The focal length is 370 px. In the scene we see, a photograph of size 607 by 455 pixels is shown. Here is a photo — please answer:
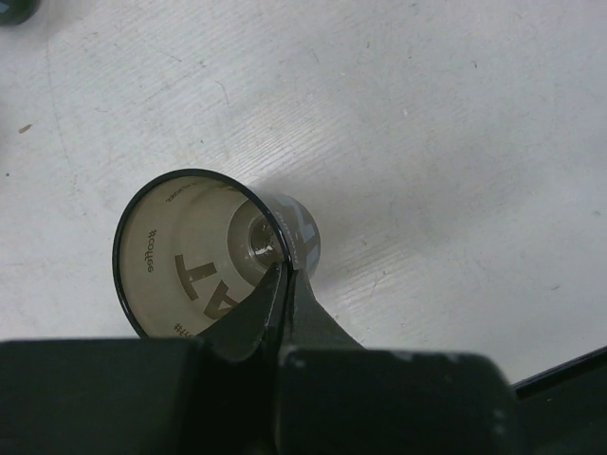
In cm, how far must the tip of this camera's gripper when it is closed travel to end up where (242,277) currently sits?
9.3

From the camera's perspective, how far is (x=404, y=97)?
0.823 feet

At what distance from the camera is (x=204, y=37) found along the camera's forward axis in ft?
0.841

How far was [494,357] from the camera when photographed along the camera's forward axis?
0.275 m

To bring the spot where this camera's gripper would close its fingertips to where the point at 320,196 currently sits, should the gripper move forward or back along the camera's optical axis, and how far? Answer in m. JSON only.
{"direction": "forward", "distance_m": 0.118}

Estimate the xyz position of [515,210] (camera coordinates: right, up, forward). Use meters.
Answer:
(0.148, 0.014, 0.256)

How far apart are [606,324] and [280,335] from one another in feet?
0.952

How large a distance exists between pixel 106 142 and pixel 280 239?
0.202 metres

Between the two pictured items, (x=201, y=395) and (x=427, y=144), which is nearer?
(x=201, y=395)

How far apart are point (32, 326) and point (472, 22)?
403 mm

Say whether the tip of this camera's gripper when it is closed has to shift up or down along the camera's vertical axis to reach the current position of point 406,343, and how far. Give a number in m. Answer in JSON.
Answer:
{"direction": "down", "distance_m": 0.067}

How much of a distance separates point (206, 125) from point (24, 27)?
0.492 feet

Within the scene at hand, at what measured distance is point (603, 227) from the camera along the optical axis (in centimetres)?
25.2

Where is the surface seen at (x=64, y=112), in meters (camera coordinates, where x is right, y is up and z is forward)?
(-0.176, 0.089, 0.274)

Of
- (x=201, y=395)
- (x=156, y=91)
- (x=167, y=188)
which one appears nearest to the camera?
(x=201, y=395)

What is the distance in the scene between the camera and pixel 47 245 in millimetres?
293

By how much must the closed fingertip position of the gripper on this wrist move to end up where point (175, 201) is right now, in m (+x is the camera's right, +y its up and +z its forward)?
(-0.057, 0.032, 0.033)

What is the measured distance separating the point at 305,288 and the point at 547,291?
0.230m

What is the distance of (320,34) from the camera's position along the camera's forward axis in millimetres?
249

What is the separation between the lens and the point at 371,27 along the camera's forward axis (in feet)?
0.806

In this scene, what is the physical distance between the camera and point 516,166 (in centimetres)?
25.1

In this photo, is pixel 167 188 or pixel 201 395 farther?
pixel 167 188

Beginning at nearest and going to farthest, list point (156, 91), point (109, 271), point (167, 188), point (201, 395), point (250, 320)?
point (201, 395), point (250, 320), point (167, 188), point (156, 91), point (109, 271)

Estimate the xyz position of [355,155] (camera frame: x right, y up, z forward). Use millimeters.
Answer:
(37, 53, 260)

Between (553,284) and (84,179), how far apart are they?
35.2cm

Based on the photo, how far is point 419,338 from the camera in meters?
0.277
